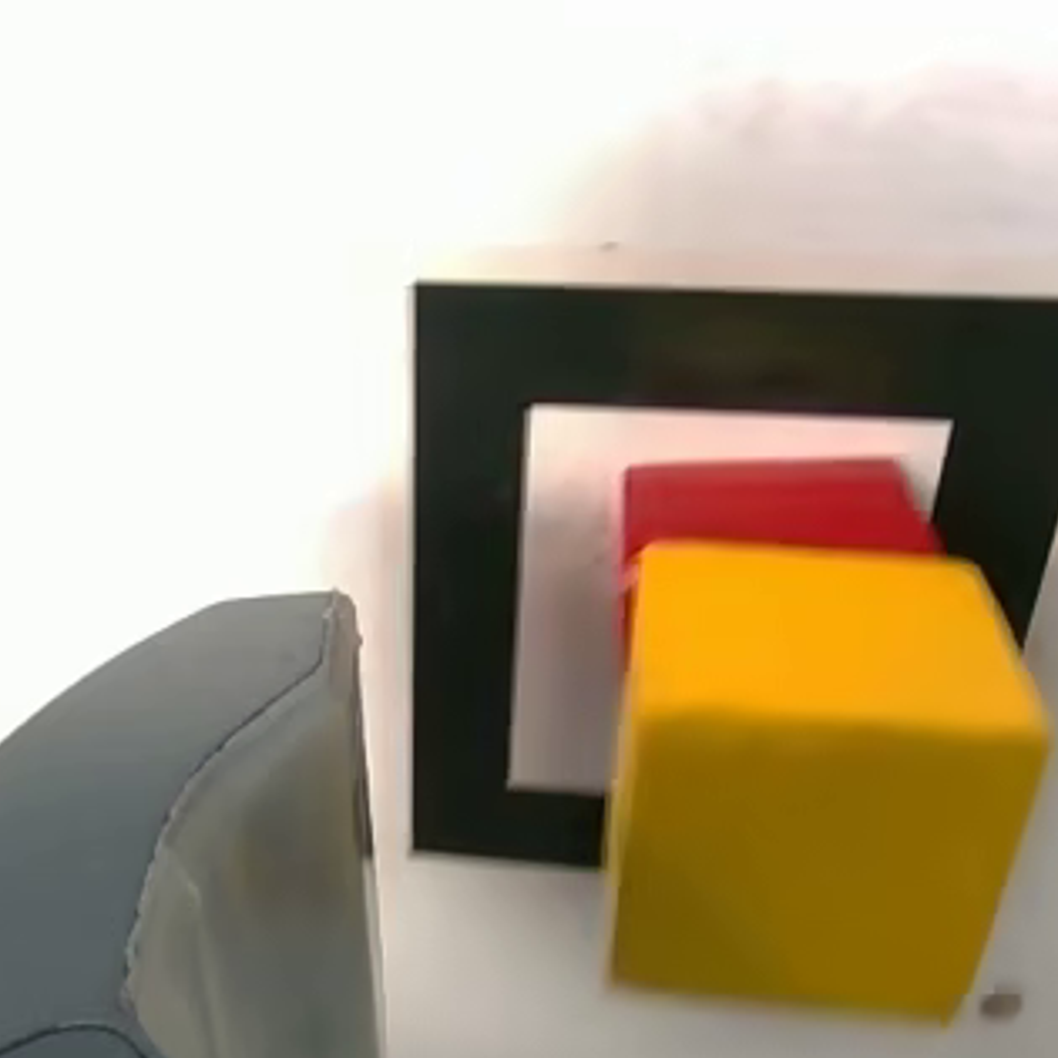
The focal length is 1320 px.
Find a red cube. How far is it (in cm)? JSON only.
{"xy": [777, 505], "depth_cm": 18.7}
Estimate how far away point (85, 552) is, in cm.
22.9
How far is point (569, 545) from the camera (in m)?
0.211
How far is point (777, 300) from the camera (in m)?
0.186
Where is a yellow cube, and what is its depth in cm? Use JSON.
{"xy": [817, 774], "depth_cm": 13.6}
